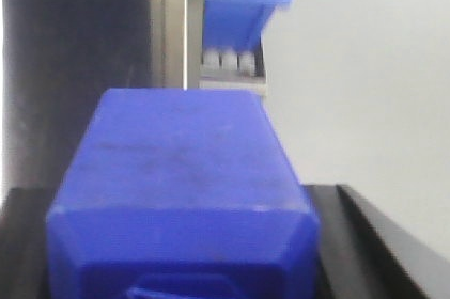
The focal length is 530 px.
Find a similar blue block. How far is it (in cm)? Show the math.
Position in the image: (183, 224)
Endpoints: (47, 221), (317, 221)
Size in the image = 317 - 47 = 270 px
True size ≈ 4.0 cm
Distance from the camera = focal length × true size / size in the image = 530 × 4.0 / 270 = 7.9 cm
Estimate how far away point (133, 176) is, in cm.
9.0
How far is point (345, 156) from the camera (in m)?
1.159
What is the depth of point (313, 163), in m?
1.178
